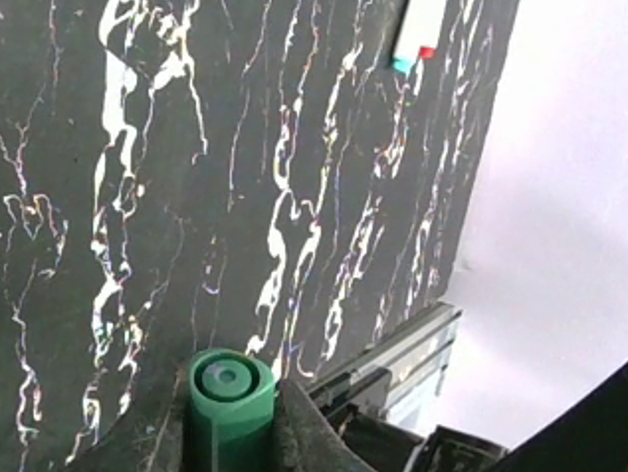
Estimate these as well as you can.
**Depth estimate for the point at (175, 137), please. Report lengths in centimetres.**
32.7

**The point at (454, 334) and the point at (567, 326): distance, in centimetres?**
10.7

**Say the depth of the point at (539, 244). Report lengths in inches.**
31.8

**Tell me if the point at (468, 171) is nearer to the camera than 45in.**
yes

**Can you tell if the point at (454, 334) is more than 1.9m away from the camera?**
no

